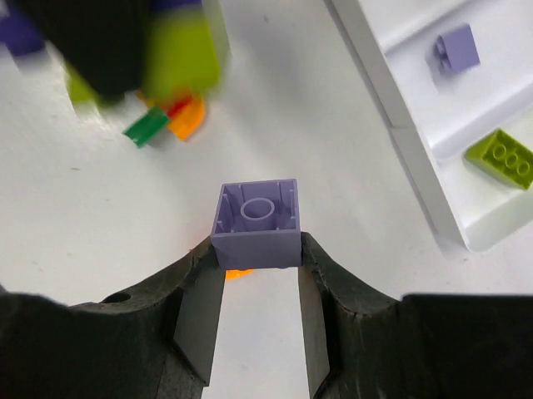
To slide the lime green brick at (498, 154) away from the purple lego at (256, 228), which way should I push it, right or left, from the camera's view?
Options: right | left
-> right
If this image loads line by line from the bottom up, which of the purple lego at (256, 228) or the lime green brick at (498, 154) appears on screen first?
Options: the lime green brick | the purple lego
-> the purple lego
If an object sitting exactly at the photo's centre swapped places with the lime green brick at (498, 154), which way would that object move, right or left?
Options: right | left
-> right
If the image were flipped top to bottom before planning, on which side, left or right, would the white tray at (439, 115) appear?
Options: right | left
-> right
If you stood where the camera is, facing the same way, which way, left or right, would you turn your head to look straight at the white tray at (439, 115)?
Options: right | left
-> right
